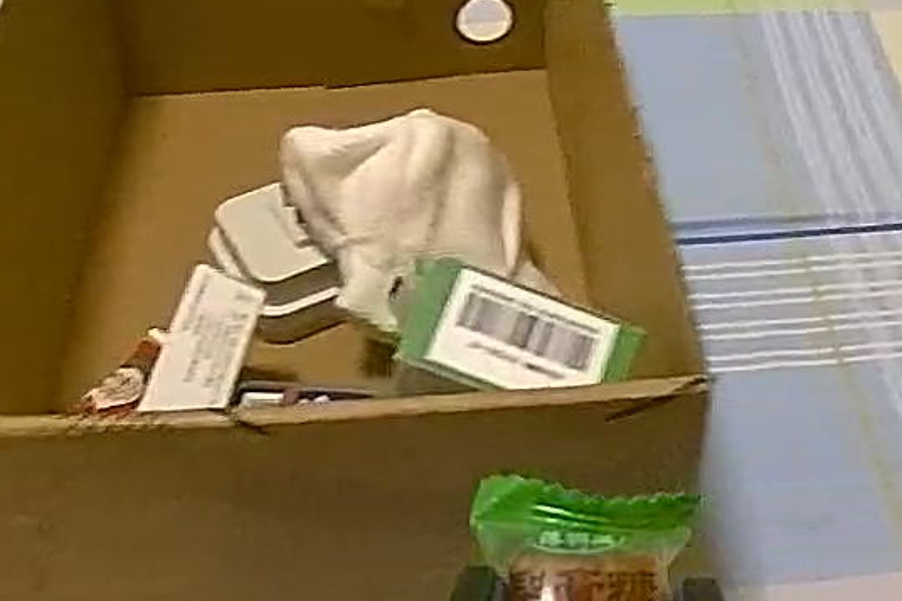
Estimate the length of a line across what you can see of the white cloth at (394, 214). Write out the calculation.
Real size ≈ 7.8 cm
Edge pixels: (314, 240), (513, 178)
Size in the image = √((513 − 314)² + (240 − 178)²) = 208 px
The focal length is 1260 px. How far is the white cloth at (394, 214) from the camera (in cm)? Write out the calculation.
Distance from the camera = focal length × real size ÷ size in the image = 1260 × 7.8 ÷ 208 = 47.2 cm
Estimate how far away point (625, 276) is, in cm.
39.1
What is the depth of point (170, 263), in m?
0.501
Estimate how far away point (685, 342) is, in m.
0.303
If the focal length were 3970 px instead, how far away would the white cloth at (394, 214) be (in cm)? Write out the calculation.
Distance from the camera = focal length × real size ÷ size in the image = 3970 × 7.8 ÷ 208 = 148.9 cm
